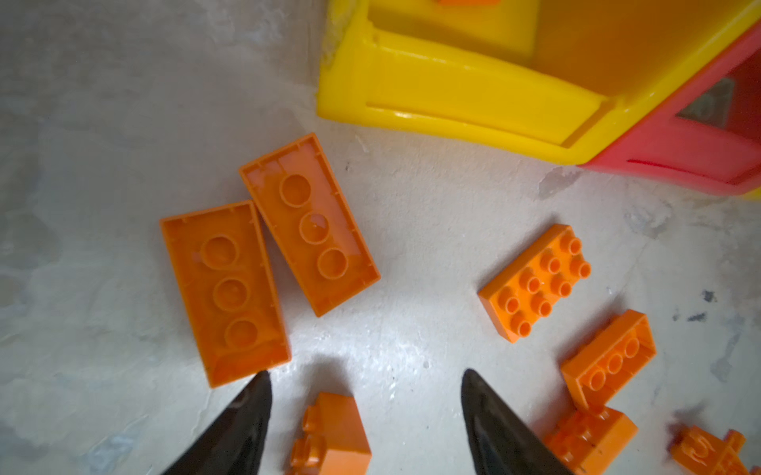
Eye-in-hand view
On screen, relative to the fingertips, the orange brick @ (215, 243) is higher.
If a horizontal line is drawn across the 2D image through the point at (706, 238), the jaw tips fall below it.
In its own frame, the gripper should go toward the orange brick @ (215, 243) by 5.5 centimetres left and 3.8 centimetres up.
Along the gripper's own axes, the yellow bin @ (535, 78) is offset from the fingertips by 5.9 centimetres right, 9.0 centimetres up and 4.0 centimetres forward.
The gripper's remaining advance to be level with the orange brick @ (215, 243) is 2.7 centimetres.
